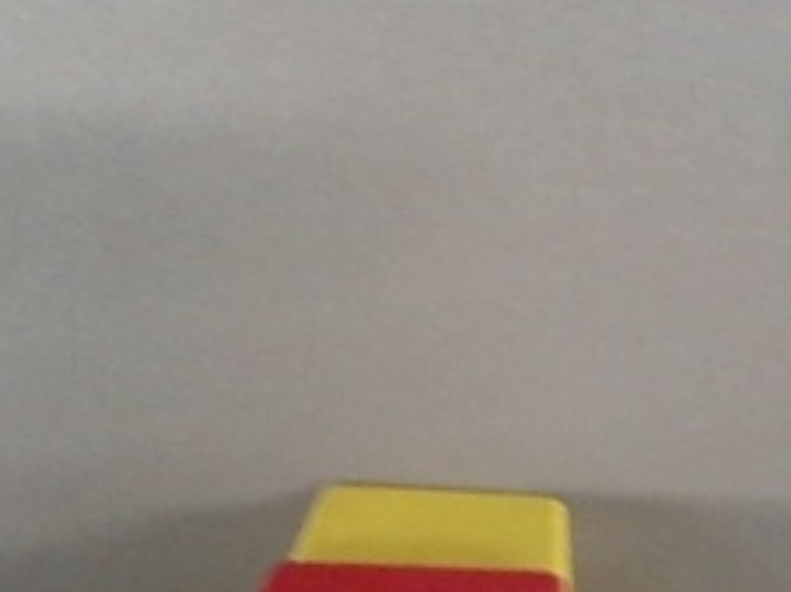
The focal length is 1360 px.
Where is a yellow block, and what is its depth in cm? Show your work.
Position in the image: (355, 523)
Edges: (309, 516), (567, 544)
Span in the image = sqrt((567 - 309)^2 + (544 - 516)^2) = 260 px
Actual span: about 4.9 cm
Depth = focal length * actual span / span in the image = 1360 * 4.9 / 260 = 25.6 cm
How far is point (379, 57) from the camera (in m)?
0.248
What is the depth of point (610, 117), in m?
0.252
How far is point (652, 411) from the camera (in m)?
0.269
